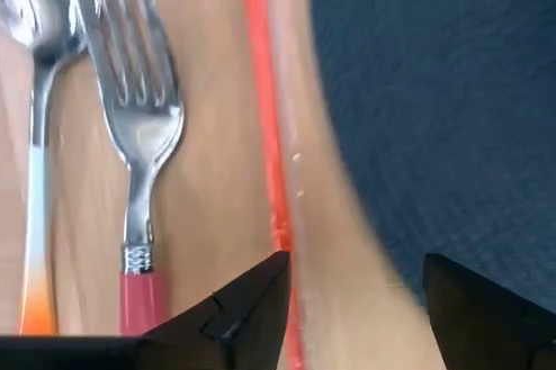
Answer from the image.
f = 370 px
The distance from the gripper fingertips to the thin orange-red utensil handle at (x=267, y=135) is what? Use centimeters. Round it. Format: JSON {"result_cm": 5}
